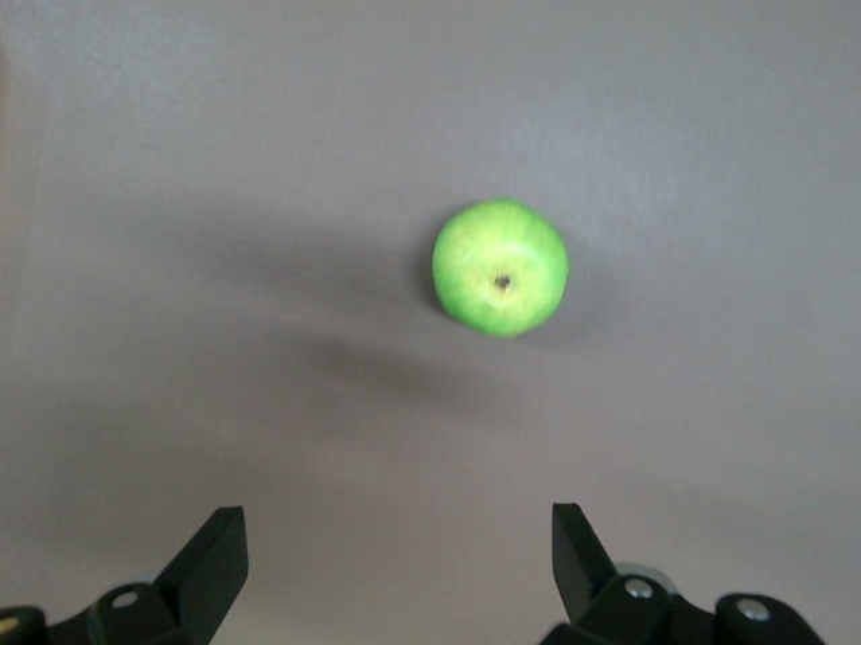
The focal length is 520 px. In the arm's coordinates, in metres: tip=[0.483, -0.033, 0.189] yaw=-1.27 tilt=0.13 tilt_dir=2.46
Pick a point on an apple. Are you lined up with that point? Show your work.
Apple: at (501, 265)
Spot straight below the gripper: (444, 360)
Gap right in the picture ≈ 0.035 m
Gap up in the picture ≈ 0.070 m
Picture right, in the arm's axes = (cos(yaw), sin(yaw)) = (cos(-1.27), sin(-1.27)) = (0.296, -0.955)
Picture up, in the arm's axes = (-sin(yaw), cos(yaw)) = (0.955, 0.296)
Move = gap right × picture right + gap up × picture up = 0.035 × (0.296, -0.955) + 0.070 × (0.955, 0.296) = (0.077, -0.013) m
New position = tip + move = (0.483, -0.033) + (0.077, -0.013) = (0.560, -0.046) m
Length of the move = √(0.077² + (-0.013)²) = 0.078 m
Lined up (within 0.02 m)? 0.078 ≥ 0.02, so no
